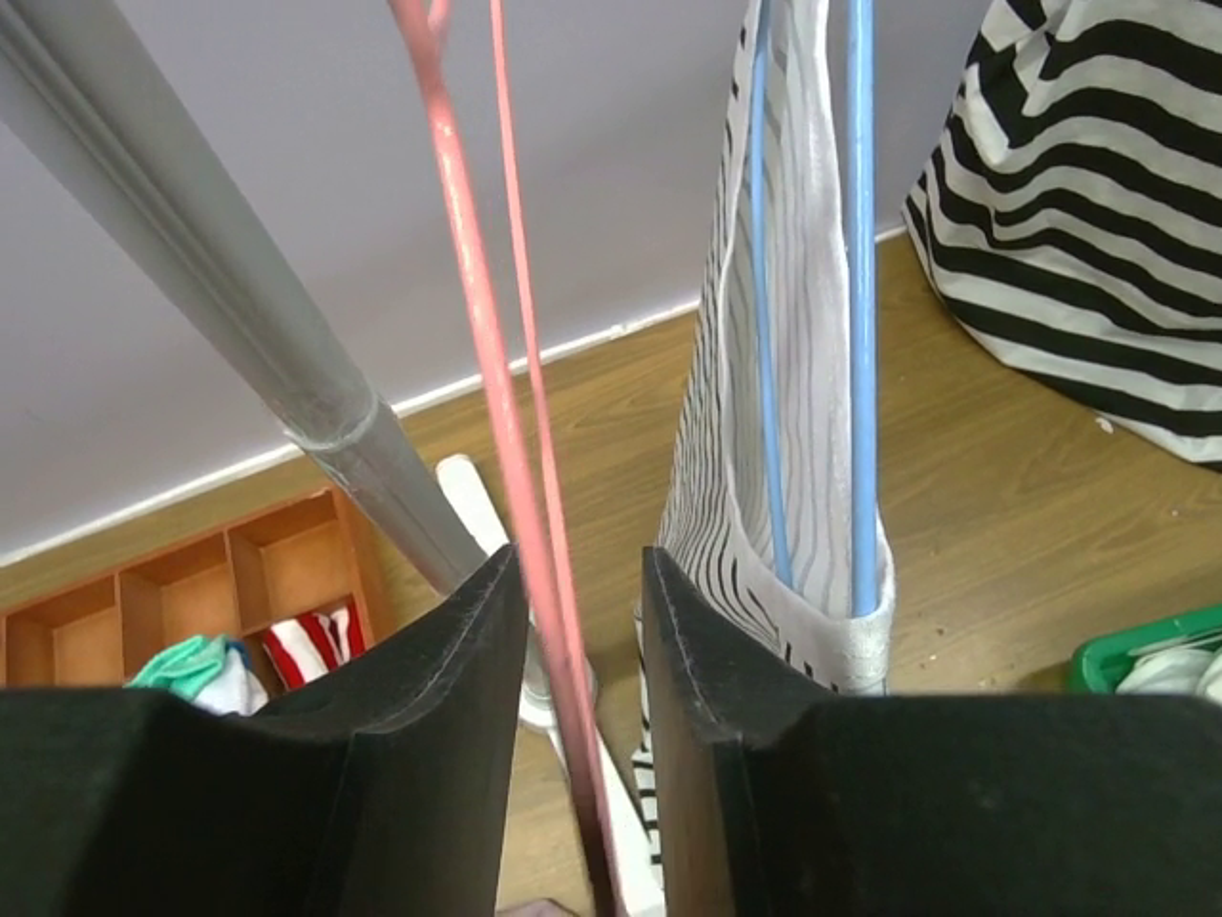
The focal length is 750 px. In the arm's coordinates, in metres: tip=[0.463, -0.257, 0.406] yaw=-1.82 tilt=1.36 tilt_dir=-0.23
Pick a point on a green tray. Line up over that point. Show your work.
Green tray: at (1100, 663)
Where the gripper would land: (665, 765)
Offset right in the image ≈ 0.256 m
Offset up in the image ≈ 0.044 m
Image right, in the arm's axes = (cos(yaw), sin(yaw)) = (cos(-1.82), sin(-1.82)) = (-0.247, -0.969)
Image up, in the arm's axes = (-sin(yaw), cos(yaw)) = (0.969, -0.247)
Move = offset right × image right + offset up × image up = 0.256 × (-0.247, -0.969) + 0.044 × (0.969, -0.247) = (-0.021, -0.259) m
Target = tip + move = (0.463, -0.257) + (-0.021, -0.259) = (0.442, -0.516) m
Distance to move = √((-0.021)² + (-0.259)²) = 0.260 m
Lined up to begin with (within 0.02 m)? 0.260 ≥ 0.02, so no
